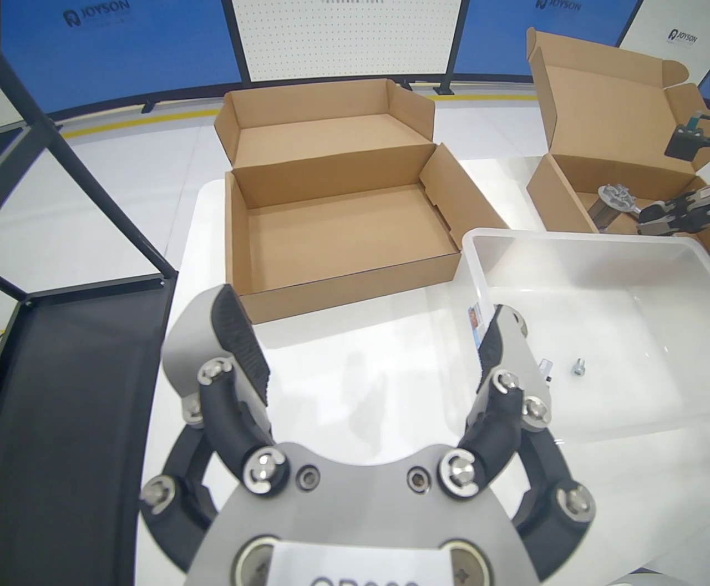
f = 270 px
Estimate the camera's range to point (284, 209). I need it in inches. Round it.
I'd estimate 16 in.

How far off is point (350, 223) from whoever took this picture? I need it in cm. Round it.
41 cm or so.

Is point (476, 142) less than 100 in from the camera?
yes

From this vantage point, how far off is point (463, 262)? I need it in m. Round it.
That's 0.26 m.

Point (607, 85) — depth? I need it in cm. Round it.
It's roughly 44 cm from the lens.

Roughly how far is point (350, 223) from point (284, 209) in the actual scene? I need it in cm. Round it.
About 11 cm.

